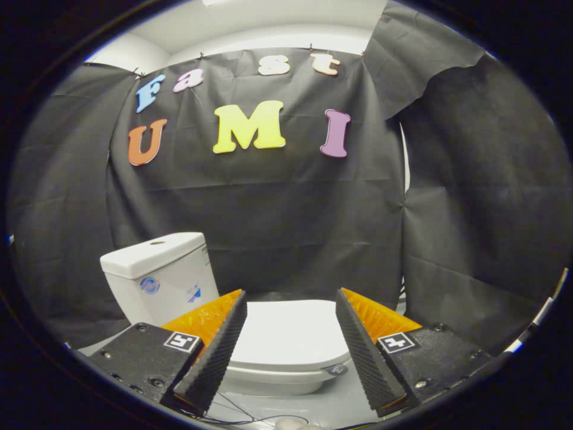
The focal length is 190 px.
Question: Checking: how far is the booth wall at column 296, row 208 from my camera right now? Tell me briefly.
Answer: Maybe 41.9 inches.

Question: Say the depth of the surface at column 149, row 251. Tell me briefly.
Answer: The depth is 14.1 inches.

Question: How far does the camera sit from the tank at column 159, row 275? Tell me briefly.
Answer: It's 13.7 inches away.

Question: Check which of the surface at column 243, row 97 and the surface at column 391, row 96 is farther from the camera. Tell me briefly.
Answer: The more distant is the surface at column 243, row 97.

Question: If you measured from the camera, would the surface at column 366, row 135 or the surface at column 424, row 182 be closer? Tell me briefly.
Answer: The surface at column 424, row 182, it seems.

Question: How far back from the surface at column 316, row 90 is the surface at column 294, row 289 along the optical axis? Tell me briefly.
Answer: The surface at column 294, row 289 is farther by 9.6 inches.

